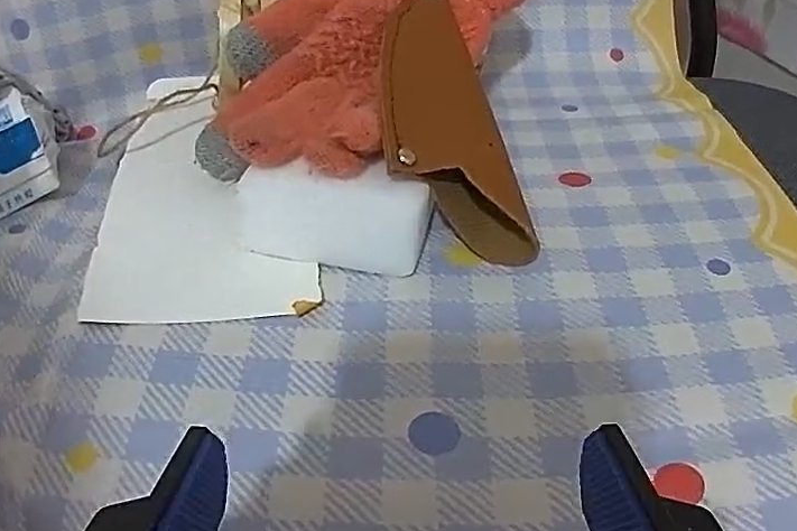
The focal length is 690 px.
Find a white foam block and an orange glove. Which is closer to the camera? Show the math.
White foam block: at (364, 224), depth ≈ 25.1 cm
Orange glove: at (302, 57), depth ≈ 29.0 cm
Comparison: 25.1 < 29.0
Answer: white foam block
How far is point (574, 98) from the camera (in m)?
0.389
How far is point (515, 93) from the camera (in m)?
0.398
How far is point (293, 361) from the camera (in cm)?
22.4
